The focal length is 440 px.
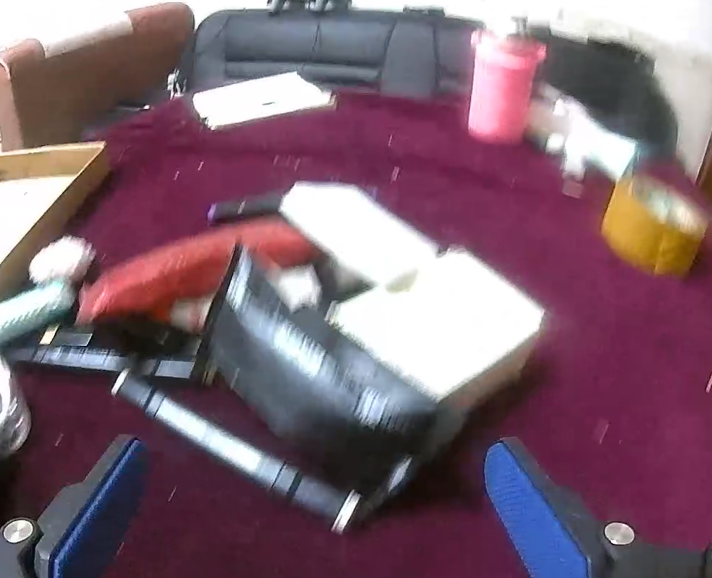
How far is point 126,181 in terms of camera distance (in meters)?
0.419

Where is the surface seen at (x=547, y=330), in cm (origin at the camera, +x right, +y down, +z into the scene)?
(12.8, 2.6, 27.1)

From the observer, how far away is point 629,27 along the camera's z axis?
120.5 cm

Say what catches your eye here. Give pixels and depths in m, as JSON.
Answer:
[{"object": "counter", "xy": [644, 366], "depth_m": 0.249}]

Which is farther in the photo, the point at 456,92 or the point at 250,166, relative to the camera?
the point at 456,92

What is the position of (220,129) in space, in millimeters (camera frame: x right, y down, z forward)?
(-176, -214, 535)

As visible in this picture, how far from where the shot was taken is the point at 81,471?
6.82 inches

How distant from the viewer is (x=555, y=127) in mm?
530

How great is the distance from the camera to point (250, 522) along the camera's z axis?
0.167 m

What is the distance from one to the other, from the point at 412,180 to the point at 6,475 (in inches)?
16.31

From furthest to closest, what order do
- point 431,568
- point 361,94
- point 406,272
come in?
point 361,94 → point 406,272 → point 431,568

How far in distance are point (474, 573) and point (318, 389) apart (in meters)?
0.107

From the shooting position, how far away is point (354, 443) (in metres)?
0.161

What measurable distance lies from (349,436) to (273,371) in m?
0.040

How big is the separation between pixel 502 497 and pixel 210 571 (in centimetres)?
12.7

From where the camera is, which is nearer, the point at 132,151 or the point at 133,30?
the point at 132,151

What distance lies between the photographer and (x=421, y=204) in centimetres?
38.9

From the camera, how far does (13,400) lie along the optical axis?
18.0 centimetres
